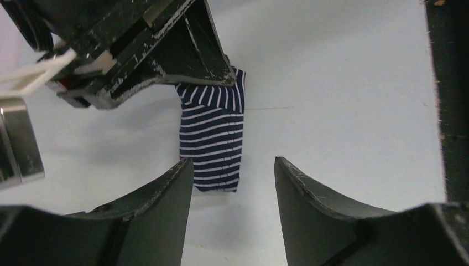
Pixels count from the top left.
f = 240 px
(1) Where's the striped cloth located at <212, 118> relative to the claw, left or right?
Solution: left
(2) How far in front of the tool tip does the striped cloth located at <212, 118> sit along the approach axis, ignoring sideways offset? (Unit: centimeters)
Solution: 5.3
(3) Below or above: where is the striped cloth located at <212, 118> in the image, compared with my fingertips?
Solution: above
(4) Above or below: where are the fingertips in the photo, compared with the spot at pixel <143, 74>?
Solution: below
